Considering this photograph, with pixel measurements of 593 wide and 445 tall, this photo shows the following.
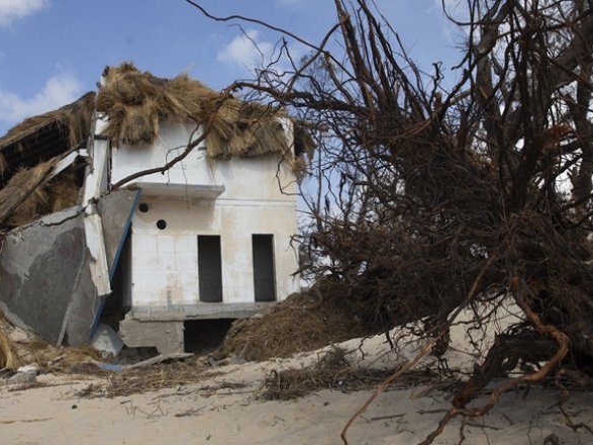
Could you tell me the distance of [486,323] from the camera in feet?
10.8

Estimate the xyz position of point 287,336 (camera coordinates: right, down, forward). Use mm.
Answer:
(-127, 1568, 9188)

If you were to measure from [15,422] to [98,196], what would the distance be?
22.3 ft

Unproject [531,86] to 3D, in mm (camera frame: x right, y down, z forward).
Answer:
(1070, -618, 3064)

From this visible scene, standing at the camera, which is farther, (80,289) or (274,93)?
(80,289)

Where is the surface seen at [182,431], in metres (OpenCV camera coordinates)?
(-0.72, 1.31, 4.17)

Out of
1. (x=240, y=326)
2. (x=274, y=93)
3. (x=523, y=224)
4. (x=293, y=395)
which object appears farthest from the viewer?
(x=240, y=326)

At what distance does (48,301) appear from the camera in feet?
37.4

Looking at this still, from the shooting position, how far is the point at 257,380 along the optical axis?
19.7 ft

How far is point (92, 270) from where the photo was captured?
11.0m

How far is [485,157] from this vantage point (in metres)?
3.53

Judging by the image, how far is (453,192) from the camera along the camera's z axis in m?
3.42

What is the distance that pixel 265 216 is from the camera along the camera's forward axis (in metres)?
13.0

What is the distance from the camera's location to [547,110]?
10.3 ft

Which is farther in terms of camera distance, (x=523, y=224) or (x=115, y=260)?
(x=115, y=260)

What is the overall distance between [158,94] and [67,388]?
6.37 metres

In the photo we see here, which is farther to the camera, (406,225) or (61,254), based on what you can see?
(61,254)

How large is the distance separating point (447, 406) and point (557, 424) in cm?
64

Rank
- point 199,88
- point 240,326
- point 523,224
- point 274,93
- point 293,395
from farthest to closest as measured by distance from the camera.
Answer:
point 199,88 > point 240,326 > point 293,395 > point 274,93 > point 523,224

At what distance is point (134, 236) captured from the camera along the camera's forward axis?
11.9 meters

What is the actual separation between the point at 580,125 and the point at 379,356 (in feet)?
9.07

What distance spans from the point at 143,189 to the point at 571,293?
31.0 feet

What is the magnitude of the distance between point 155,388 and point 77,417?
94 centimetres
